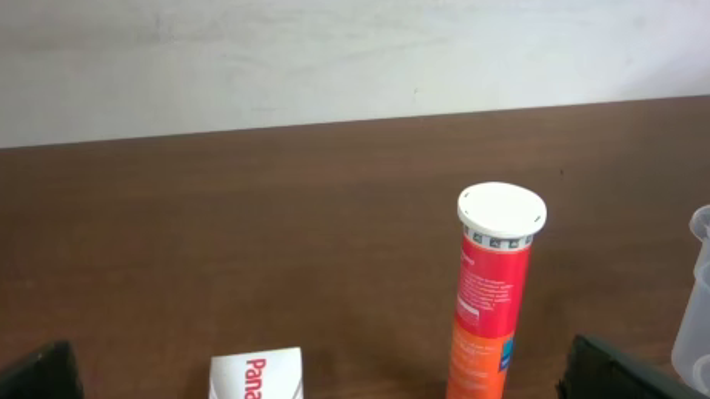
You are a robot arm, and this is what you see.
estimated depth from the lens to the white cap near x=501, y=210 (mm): 199
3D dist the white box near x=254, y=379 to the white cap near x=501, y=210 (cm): 15
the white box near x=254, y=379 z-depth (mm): 262
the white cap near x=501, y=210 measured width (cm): 3
